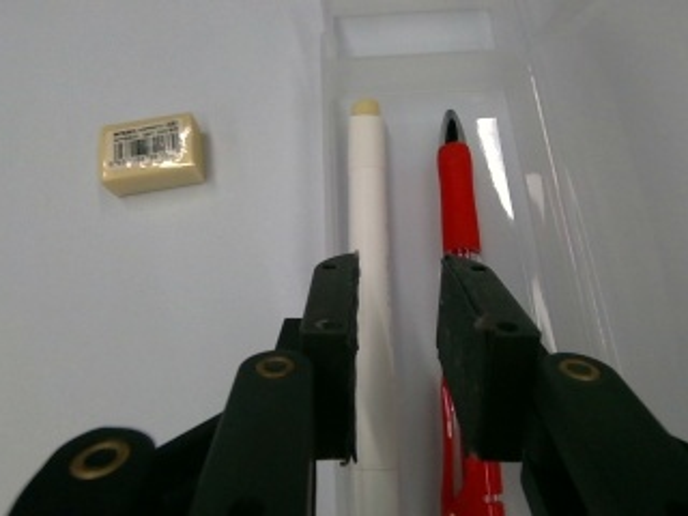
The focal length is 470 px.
the small cream eraser at (x=151, y=153) width, estimated (inches): 1.3
depth reading for the small cream eraser at (x=151, y=153) (inches): 6.2
Distance (the white pen at (x=377, y=480), the red pen at (x=474, y=491)) (inches): 1.0
the red pen at (x=474, y=491) distance from lens (inches): 4.8
